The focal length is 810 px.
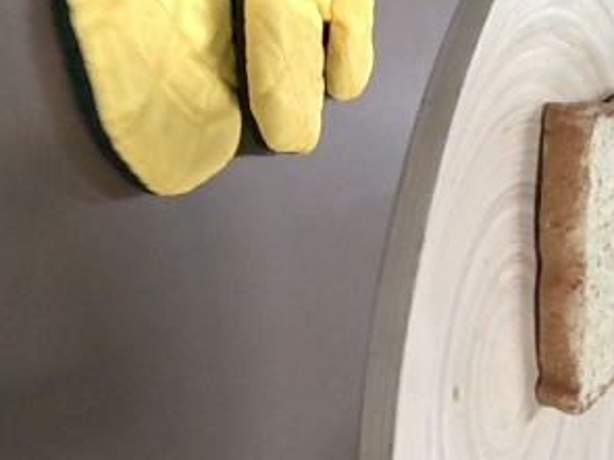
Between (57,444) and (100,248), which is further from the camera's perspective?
(100,248)

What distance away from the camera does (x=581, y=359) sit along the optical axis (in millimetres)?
277

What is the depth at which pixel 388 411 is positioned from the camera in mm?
147

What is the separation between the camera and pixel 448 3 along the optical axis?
67.6 cm

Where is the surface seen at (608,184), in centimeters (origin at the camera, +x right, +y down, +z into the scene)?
(10.4, -1.6, 26.9)

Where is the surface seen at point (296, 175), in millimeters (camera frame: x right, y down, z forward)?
(-5, -30, 470)

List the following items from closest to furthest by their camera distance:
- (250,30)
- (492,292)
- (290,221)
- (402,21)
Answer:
(492,292)
(250,30)
(290,221)
(402,21)

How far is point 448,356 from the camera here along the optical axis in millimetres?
226

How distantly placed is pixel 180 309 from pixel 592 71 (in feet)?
0.693

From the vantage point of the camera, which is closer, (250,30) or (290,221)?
(250,30)

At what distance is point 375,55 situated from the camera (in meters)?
0.558

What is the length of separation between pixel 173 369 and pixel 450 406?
18.1cm

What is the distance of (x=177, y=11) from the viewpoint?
35.8 centimetres

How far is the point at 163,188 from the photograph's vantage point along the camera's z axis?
34.8 cm

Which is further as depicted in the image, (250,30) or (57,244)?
(250,30)

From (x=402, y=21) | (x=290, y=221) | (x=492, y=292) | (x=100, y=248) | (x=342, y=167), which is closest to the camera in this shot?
(x=492, y=292)

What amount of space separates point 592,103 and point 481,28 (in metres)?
0.104

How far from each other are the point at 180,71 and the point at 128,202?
60mm

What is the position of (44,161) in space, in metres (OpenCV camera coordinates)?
(-0.096, -0.025, 0.318)

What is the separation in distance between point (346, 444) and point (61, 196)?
10.88 inches

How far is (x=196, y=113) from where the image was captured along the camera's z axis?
0.364 m

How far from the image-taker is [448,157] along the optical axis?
0.523 feet

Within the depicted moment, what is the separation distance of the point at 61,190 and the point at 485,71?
0.579 ft
